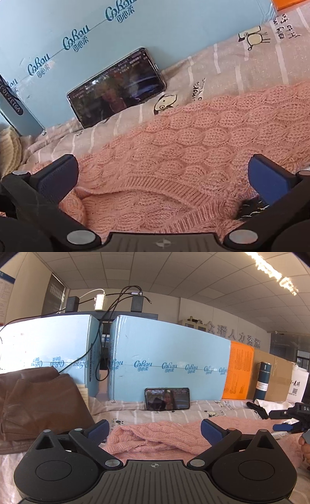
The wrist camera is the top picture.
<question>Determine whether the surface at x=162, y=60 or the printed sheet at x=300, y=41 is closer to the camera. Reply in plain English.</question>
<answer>Going with the printed sheet at x=300, y=41.</answer>
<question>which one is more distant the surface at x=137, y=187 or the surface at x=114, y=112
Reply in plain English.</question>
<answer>Probably the surface at x=114, y=112.</answer>
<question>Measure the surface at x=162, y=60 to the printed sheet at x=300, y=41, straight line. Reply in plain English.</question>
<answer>They're about 22.6 centimeters apart.</answer>
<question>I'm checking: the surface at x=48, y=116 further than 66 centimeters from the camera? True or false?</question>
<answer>false</answer>
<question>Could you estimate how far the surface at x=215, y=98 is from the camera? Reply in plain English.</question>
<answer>I'd estimate 26.2 centimeters.</answer>
